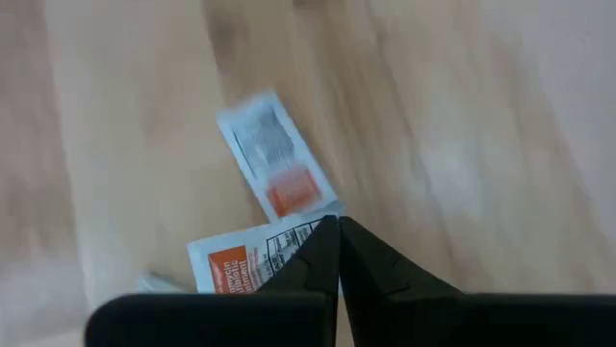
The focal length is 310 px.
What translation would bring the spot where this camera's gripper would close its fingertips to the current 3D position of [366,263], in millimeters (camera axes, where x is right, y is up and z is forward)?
(2, -2, -38)

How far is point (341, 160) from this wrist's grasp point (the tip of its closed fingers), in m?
0.038

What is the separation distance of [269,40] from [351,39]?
0.039 m

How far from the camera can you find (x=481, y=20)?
137 mm

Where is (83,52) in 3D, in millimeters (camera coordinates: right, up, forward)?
(-120, 65, 165)

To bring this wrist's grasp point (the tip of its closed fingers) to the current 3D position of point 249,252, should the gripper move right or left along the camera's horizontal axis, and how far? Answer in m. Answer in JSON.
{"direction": "left", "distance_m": 0.033}

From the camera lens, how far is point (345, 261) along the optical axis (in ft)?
0.287

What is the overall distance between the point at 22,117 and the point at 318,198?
0.540 feet

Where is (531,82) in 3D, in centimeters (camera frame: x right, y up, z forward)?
(9.3, 3.8, 13.0)

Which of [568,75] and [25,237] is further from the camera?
[25,237]

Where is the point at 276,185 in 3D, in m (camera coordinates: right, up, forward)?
(-0.015, -0.005, 0.139)

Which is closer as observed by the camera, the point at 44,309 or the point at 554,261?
the point at 554,261

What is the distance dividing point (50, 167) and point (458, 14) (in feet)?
0.693

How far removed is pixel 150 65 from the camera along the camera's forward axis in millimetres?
158

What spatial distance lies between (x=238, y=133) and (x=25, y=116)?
120mm

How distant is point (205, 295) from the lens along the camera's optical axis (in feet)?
0.119

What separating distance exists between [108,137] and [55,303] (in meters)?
0.083

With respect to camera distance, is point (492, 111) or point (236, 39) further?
point (236, 39)

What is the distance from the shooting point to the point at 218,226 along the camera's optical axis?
142mm

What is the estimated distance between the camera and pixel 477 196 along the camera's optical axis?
12.8cm

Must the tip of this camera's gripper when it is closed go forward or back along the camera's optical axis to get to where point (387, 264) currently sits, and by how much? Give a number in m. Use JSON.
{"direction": "back", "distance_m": 0.039}

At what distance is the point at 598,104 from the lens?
0.412ft

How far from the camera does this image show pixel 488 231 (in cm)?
12.6

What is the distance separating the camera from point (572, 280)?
0.119 metres

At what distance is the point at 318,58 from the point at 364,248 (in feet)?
0.323
